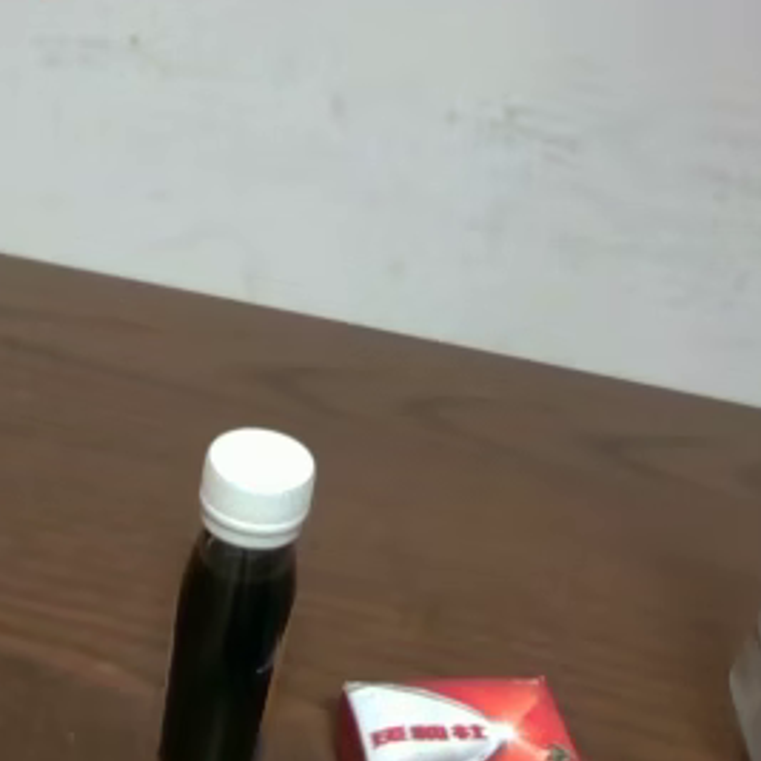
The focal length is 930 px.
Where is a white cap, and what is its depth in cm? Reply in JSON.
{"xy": [263, 466], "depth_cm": 23.8}
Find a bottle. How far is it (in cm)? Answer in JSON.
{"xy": [237, 597], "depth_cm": 25.0}
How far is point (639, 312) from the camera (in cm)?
58.5
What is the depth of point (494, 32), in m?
0.50
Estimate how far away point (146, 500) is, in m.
0.41
